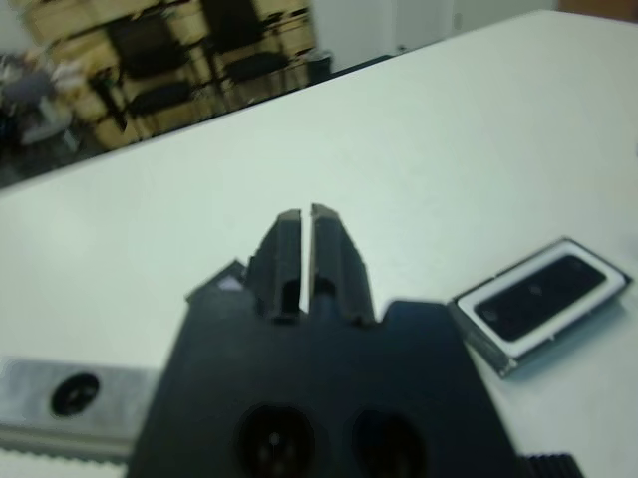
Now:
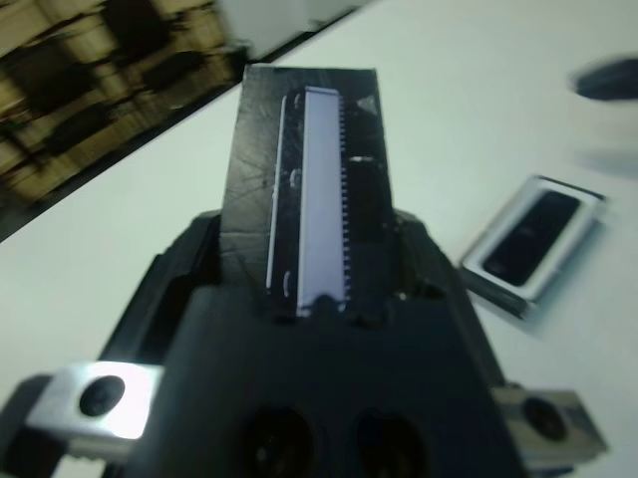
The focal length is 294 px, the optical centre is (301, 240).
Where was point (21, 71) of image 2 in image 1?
[123, 37]
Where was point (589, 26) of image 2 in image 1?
out of view
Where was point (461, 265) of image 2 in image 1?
[455, 302]
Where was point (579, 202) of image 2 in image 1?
[604, 277]
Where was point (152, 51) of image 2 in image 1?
[243, 45]
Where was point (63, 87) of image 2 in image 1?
[157, 60]
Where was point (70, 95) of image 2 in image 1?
[161, 68]
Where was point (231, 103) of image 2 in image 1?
[293, 103]
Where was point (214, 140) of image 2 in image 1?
[266, 133]
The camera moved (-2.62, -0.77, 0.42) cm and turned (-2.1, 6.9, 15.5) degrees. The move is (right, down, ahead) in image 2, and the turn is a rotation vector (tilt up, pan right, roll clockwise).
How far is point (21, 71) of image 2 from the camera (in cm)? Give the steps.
Same point in image 1: (123, 37)
Lens distortion: too large to triangulate
Depth by eye: about 160.4 cm
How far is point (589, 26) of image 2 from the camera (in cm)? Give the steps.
Same point in image 1: out of view, so can't triangulate
Depth by eye: about 36.4 cm
